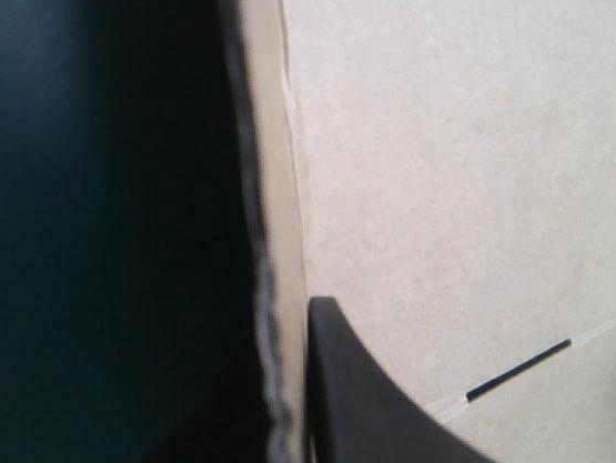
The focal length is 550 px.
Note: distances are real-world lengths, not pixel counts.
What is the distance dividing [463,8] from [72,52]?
12.7 centimetres

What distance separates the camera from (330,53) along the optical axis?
0.17m

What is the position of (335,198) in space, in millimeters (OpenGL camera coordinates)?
(9, 11, -180)

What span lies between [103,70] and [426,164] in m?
0.11

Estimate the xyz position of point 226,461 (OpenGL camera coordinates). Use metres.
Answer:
(-0.009, -0.026, -0.065)

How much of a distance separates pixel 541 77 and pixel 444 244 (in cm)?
7.3

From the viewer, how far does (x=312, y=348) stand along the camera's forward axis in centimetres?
9.9

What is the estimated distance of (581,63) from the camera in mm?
211

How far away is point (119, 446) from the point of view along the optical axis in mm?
163

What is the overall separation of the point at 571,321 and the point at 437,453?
19.5 cm

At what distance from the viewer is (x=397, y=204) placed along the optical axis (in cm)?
19.1

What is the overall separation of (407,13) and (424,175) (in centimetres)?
5.5

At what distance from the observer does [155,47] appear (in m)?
0.14

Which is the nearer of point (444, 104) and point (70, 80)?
point (70, 80)

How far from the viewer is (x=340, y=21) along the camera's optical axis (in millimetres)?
168

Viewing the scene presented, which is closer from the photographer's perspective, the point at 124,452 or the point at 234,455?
the point at 234,455

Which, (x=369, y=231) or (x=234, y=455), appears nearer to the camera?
(x=234, y=455)

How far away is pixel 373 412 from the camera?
0.250 feet

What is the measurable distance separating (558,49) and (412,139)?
0.07 metres

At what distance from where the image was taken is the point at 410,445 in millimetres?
68

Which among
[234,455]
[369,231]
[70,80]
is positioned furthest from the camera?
[369,231]

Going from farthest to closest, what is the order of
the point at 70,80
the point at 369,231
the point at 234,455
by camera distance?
the point at 369,231 > the point at 70,80 > the point at 234,455

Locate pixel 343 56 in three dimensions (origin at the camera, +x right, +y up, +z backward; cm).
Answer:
(1.1, 5.6, -17.1)
